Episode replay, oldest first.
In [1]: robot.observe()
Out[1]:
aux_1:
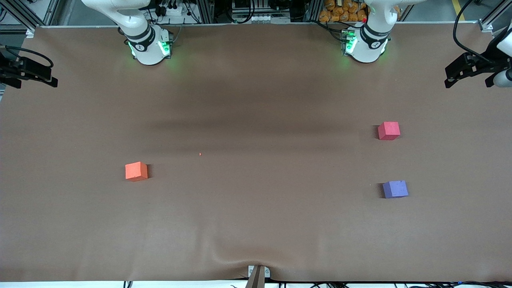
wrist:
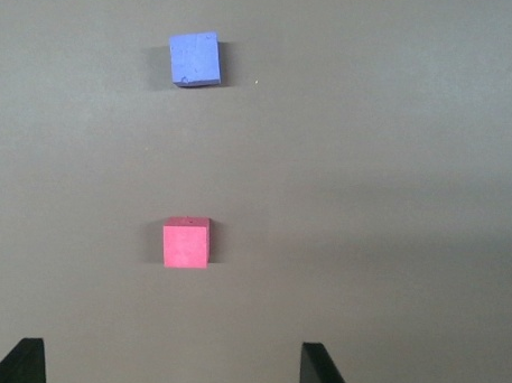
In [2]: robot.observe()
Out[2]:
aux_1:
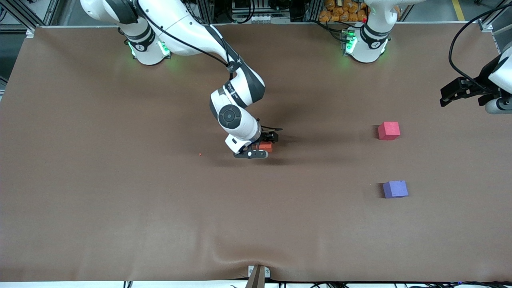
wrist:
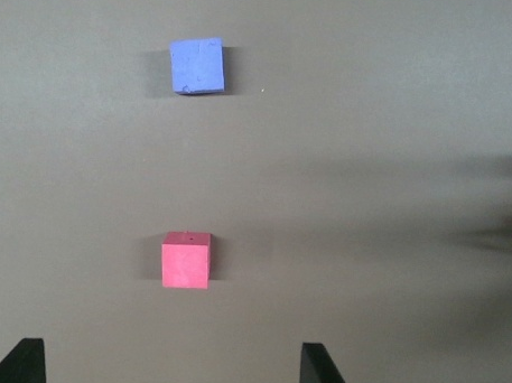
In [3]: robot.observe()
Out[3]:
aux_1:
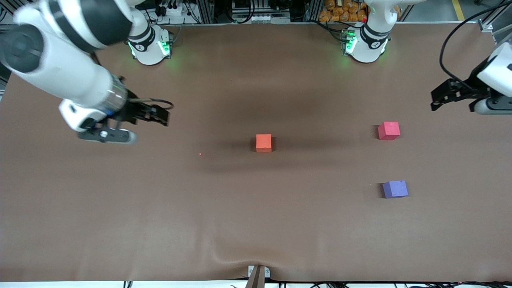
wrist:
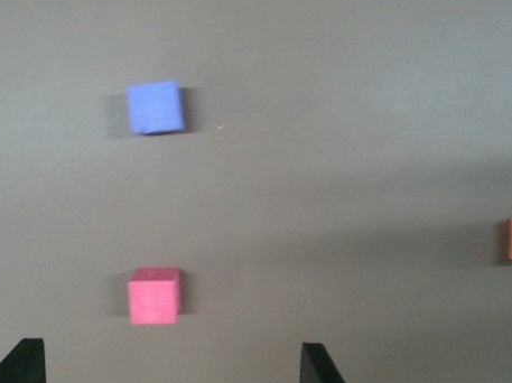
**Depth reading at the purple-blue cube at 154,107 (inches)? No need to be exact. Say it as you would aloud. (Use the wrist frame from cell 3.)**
twenty-one inches

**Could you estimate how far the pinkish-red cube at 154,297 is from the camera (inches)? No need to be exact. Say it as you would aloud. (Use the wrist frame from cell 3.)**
twenty-two inches

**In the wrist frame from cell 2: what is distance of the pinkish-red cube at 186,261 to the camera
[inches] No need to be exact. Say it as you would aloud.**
twenty-two inches

